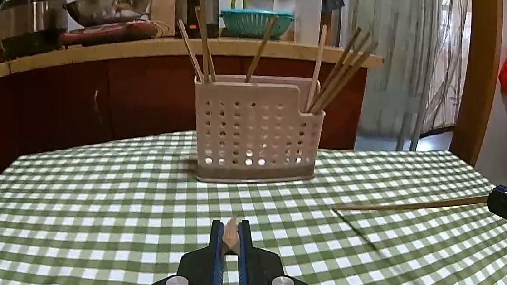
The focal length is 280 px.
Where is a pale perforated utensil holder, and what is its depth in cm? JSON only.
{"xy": [255, 132], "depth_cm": 38.1}
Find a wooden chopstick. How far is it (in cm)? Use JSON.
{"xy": [320, 50], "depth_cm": 40.7}
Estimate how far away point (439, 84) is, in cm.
157.4
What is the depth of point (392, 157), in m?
0.512
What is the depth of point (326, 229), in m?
0.319
